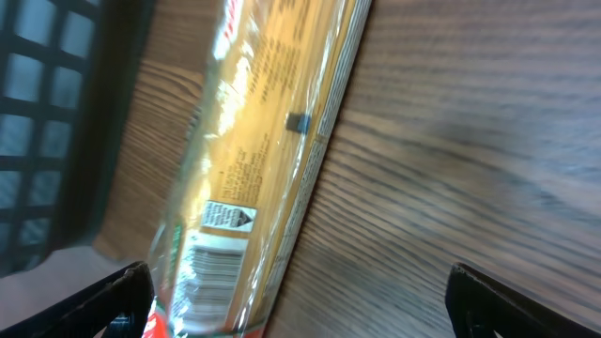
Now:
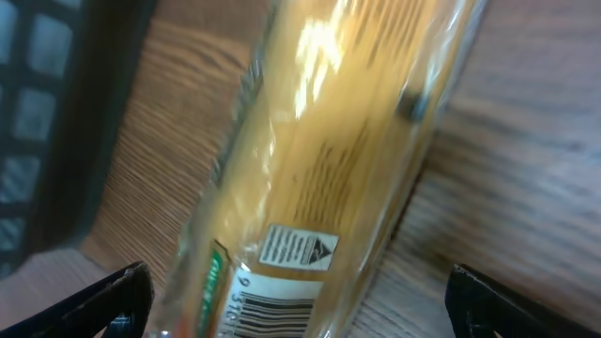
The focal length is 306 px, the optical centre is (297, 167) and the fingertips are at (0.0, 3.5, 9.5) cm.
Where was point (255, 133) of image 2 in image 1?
[197, 146]
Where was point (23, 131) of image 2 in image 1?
[46, 152]
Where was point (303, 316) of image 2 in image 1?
[235, 261]
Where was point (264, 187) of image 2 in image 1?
[202, 178]
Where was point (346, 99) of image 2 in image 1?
[250, 123]
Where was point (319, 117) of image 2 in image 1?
[234, 135]
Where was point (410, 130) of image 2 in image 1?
[300, 138]
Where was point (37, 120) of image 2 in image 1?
[56, 143]
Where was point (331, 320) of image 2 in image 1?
[257, 265]
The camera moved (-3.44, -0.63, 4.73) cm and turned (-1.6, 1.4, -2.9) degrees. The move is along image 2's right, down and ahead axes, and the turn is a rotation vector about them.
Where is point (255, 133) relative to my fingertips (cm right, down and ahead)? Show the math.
Same point in image 1: (197, 146)
Lens distortion: small
Corrected for the turn = (197, 146) rotated by (1.6, -1.4, 2.9) degrees = (190, 132)
Shift in x = 190 − 255 = -65 px
Pixels from centre = 190 − 297 = -107 px
Depth = (focal length × move right − pixels from centre × move ahead) ÷ shift = (306 × (-3.44) − (-107) × 4.73) ÷ (-65) = (-1052.64 − (-506.11)) ÷ (-65) = -546.53 ÷ (-65) = 8.4 cm
Right of the camera = (x − centre x) × depth ÷ focal length = (255 − 297) × 8.4 ÷ 306 = -1.2 cm
Down from the camera = (y − centre y) × depth ÷ focal length = (133 − 167) × 8.4 ÷ 306 = -0.9 cm
Offset = (right, down, depth) − fingertips = (-1.2, -0.9, 8.4) − (0.0, 3.5, 9.5) = (-1.2, -4.4, -1.1) cm
Is that point where the fingertips would close? no
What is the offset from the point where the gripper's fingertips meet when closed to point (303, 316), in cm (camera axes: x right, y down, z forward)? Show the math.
Same point in image 1: (235, 261)
Lens distortion: small
Corrected for the turn = (235, 261) rotated by (1.6, -1.4, 2.9) degrees = (223, 249)
Shift in x = 223 − 303 = -80 px
Pixels from centre = 223 − 297 = -74 px
Depth = (focal length × move right − pixels from centre × move ahead) ÷ shift = (306 × (-3.44) − (-74) × 4.73) ÷ (-80) = (-1052.64 − (-350.02)) ÷ (-80) = -702.62 ÷ (-80) = 8.8 cm
Right of the camera = (x − centre x) × depth ÷ focal length = (303 − 297) × 8.8 ÷ 306 = 0.2 cm
Down from the camera = (y − centre y) × depth ÷ focal length = (316 − 167) × 8.8 ÷ 306 = 4.3 cm
Offset = (right, down, depth) − fingertips = (0.2, 4.3, 8.8) − (0.0, 3.5, 9.5) = (0.2, 0.8, -0.7) cm
Is that point where the fingertips would close? yes
